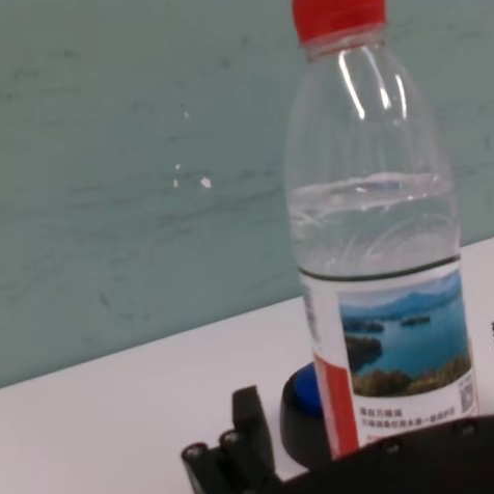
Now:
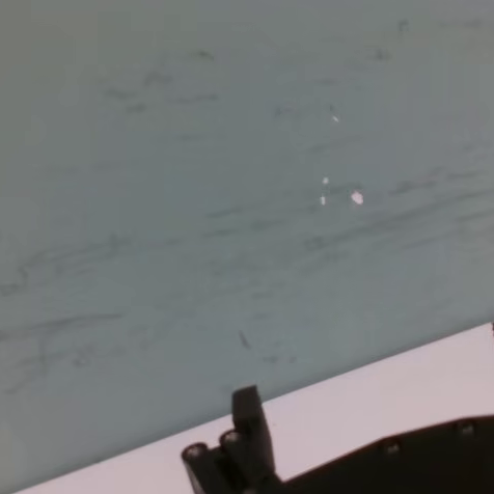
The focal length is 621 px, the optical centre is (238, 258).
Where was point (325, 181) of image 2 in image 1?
[177, 167]
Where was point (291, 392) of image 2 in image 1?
[144, 345]
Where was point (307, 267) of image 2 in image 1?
[161, 239]
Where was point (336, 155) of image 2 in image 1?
[187, 145]
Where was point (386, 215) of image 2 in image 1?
[230, 198]
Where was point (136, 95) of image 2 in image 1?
[7, 85]
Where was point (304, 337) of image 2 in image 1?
[157, 299]
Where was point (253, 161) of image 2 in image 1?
[113, 147]
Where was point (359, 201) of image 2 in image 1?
[208, 186]
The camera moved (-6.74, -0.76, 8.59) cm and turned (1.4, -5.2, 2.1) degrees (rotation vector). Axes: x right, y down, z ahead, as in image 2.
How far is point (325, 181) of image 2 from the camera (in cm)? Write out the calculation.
Same point in image 1: (177, 167)
Lens distortion: small
With the camera's turn undone = (177, 167) rotated by (-1.4, 5.2, -2.1) degrees = (231, 184)
Parallax in x = 231 - 325 = -94 px
Pixels from centre = 231 - 238 = -7 px
Depth = (focal length * move right - pixels from centre * move ahead) / parallax = (621 * (-6.74) - (-7) * 8.59) / (-94) = (-4185.54 - (-60.13)) / (-94) = -4125.41 / (-94) = 43.9 cm
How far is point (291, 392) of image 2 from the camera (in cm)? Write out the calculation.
Same point in image 1: (144, 345)
Lens distortion: small
With the camera's turn undone = (144, 345) rotated by (-1.4, 5.2, -2.1) degrees = (204, 362)
Parallax in x = 204 - 291 = -87 px
Pixels from centre = 204 - 238 = -34 px
Depth = (focal length * move right - pixels from centre * move ahead) / parallax = (621 * (-6.74) - (-34) * 8.59) / (-87) = (-4185.54 - (-292.06)) / (-87) = -3893.48 / (-87) = 44.8 cm
